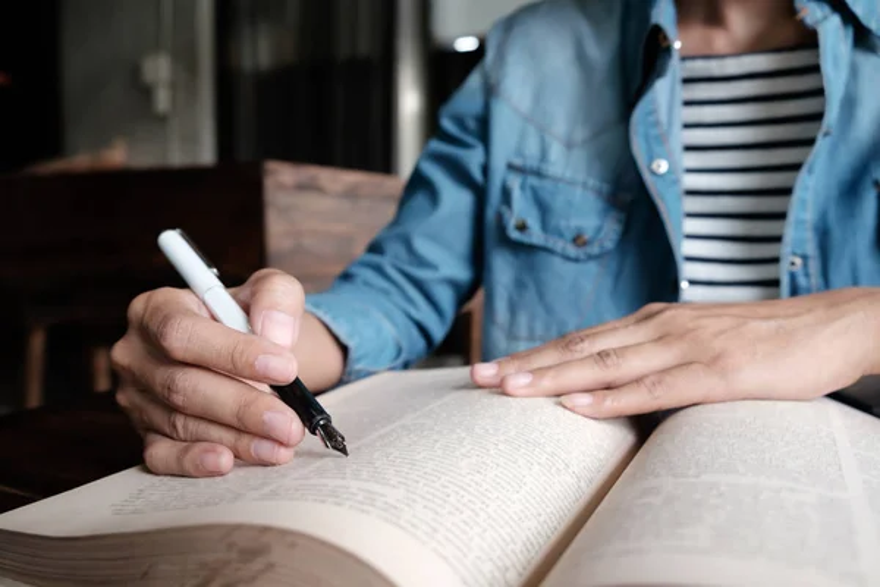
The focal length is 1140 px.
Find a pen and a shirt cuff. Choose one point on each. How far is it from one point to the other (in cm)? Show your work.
Pen: at (241, 323), depth: about 58.8 cm
Shirt cuff: at (358, 333), depth: about 74.2 cm
Gap across the image: about 5.1 cm
Depth gap = 74.2 - 58.8 = 15.4 cm
Distance = sqrt(gap across the image^2 + depth gap^2) = sqrt(5.1^2 + 15.4^2) = 16.2 cm
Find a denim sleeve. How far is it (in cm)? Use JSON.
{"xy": [417, 250], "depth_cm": 86.7}
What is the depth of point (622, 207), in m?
0.876
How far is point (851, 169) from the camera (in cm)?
81.6
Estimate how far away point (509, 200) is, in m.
0.896
